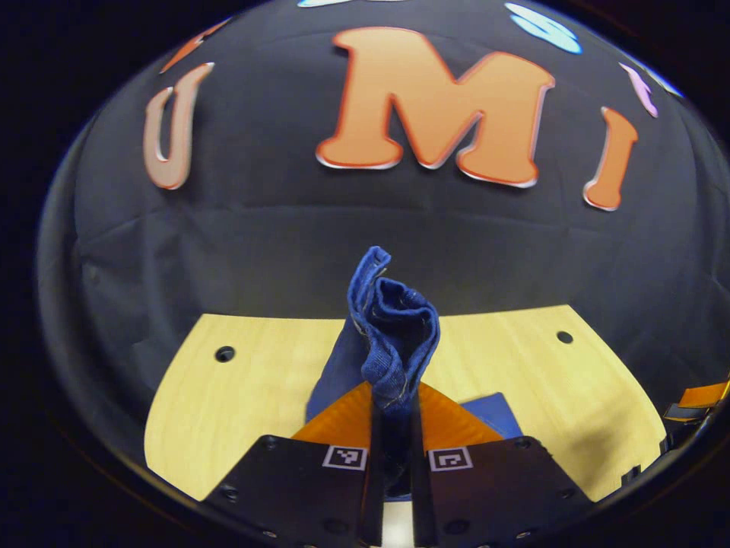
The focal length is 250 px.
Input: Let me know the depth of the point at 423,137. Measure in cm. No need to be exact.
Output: 29 centimetres
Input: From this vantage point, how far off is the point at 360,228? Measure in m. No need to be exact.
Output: 0.41 metres
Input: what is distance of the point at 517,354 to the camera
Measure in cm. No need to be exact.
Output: 48 centimetres
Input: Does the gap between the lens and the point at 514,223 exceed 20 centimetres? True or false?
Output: True
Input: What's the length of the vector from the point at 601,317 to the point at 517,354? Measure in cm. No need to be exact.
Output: 50 centimetres
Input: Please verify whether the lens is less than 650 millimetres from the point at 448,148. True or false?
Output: True
